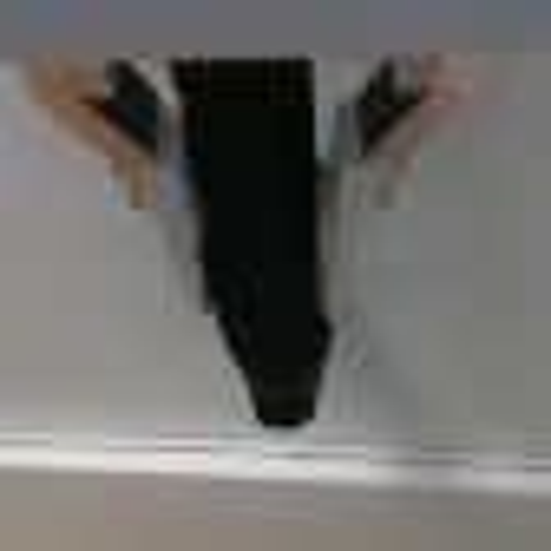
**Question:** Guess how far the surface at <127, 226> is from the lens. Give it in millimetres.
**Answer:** Roughly 390 mm

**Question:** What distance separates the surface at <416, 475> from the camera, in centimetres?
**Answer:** Roughly 46.0 cm

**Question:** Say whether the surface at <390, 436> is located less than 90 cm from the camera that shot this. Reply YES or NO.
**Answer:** YES

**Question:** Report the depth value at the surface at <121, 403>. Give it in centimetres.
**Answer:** Roughly 46.4 cm

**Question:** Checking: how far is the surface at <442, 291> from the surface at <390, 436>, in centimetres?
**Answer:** Roughly 12.1 cm

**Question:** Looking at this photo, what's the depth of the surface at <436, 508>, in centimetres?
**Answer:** Roughly 46.2 cm

